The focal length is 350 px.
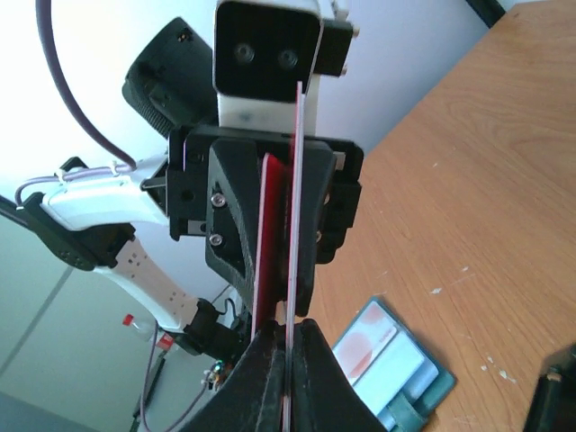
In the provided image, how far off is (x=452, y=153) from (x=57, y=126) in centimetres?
77.2

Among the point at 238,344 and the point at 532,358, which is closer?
the point at 532,358

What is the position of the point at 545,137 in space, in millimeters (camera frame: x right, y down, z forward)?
(285, -85, 384)

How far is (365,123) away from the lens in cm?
79.0

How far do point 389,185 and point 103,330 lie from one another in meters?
1.00

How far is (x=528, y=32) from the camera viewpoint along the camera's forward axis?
528mm

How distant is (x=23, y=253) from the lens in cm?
97.8

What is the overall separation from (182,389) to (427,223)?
2.293 feet

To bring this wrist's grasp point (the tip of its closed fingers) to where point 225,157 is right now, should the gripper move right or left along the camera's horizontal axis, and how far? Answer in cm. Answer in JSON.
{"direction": "left", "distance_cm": 2.8}

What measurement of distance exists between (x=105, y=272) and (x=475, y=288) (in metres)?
0.46

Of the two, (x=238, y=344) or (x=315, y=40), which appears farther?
(x=238, y=344)

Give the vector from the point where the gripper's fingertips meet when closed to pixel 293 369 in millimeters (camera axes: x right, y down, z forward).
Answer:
(0, -2, -27)

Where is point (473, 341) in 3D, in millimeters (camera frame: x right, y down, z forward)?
(168, 115, 315)

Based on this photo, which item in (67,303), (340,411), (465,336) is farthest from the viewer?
(67,303)

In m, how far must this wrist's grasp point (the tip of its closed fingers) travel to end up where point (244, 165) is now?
0.08

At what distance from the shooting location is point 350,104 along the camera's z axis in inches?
30.34

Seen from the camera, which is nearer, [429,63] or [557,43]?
[557,43]

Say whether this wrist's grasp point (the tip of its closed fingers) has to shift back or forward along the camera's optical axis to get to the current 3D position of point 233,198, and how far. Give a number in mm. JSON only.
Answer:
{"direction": "forward", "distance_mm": 41}

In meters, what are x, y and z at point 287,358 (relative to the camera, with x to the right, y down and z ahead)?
(0.000, 0.030, 0.073)

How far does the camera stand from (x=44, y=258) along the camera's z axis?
98.8 cm

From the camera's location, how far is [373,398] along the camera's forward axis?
34.3 centimetres

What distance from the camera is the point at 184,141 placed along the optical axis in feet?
0.57

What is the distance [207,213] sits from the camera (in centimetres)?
16.9

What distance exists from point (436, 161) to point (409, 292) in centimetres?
21.9

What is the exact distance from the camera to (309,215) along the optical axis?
0.13 meters

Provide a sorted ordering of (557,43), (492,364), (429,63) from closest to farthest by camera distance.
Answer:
(492,364) → (557,43) → (429,63)

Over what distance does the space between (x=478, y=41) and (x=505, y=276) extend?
51.2cm
